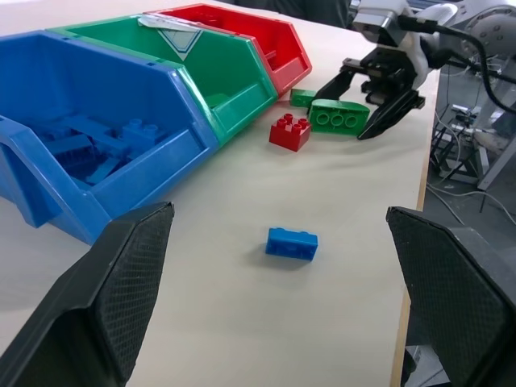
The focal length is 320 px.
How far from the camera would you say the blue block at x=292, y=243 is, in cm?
The blue block at x=292, y=243 sits about 20.6 centimetres away.

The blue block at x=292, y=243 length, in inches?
Somewhere around 1.3 inches.

